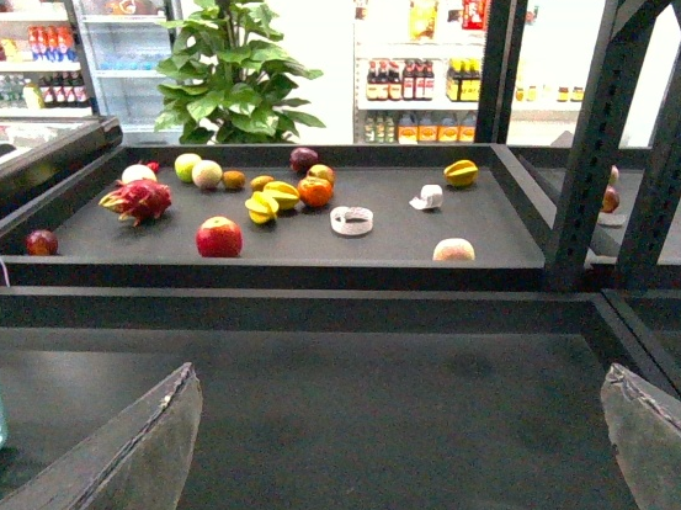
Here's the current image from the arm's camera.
How far would I have to move to get from the dark post located at (595, 123) to the surface at (139, 462) in a straight line? In cm, please. Round it.
Answer:
About 76 cm.
Give me the depth of the dark post located at (595, 123). In cm, please. Round it.
Answer:
About 69 cm.
Not the pixel distance, the real one: how far is the surface at (42, 457) from the mango located at (323, 174)? In cm, please. Round it.
Answer:
About 90 cm.
From the camera's point of view, how much farther is the surface at (475, 202) than the surface at (42, 457)? In cm, please. Round it.
Answer:
About 64 cm.
Between the surface at (320, 158) and the surface at (475, 202), how far is it? In cm, please. Round it.
Answer:
About 51 cm.
What's the camera depth reading for the mango located at (323, 174)? In cm, please. Round it.
Answer:
About 130 cm.
Find the distance between the surface at (303, 227) and the surface at (59, 195). In cm, please. Round it.
Answer:
About 62 cm.
